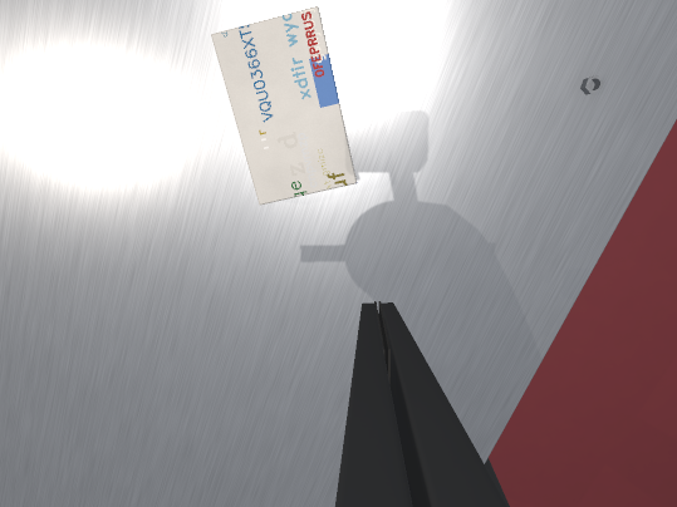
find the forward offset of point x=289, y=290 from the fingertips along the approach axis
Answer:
approx. 11.4 centimetres
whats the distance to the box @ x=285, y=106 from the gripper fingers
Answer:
approx. 13.2 centimetres
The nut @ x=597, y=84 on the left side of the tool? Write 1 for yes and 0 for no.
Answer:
0
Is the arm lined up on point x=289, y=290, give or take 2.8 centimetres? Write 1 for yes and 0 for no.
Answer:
0
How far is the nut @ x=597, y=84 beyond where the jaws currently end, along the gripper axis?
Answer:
approx. 11.1 centimetres
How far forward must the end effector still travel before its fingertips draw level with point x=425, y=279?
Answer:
approx. 11.4 centimetres
